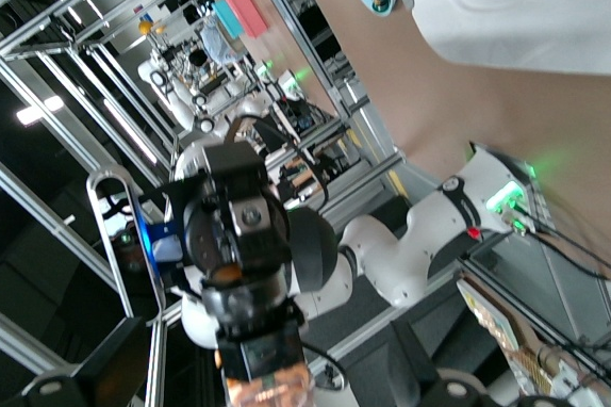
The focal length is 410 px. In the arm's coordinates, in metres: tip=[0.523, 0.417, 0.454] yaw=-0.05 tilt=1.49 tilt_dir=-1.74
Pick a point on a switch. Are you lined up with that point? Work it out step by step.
Switch: pixel (266, 384)
Going straight down, the gripper lands at: (271, 329)
Error right in the image ≈ 0.016 m
Error up in the image ≈ 0.003 m
Image right, in the arm's axes = (cos(yaw), sin(yaw)) = (cos(-0.05), sin(-0.05)) = (0.999, -0.050)
Image up, in the arm's axes = (-sin(yaw), cos(yaw)) = (0.050, 0.999)
Move = error right · image right + error up · image up = 0.016 · (0.999, -0.050) + 0.003 · (0.050, 0.999) = (0.016, 0.002) m
Goal = tip + move = (0.523, 0.417) + (0.016, 0.002) = (0.539, 0.419) m
Length of the move = √(0.016² + 0.002²) = 0.016 m
Lined up (within 0.02 m)? 0.016 < 0.02, so yes
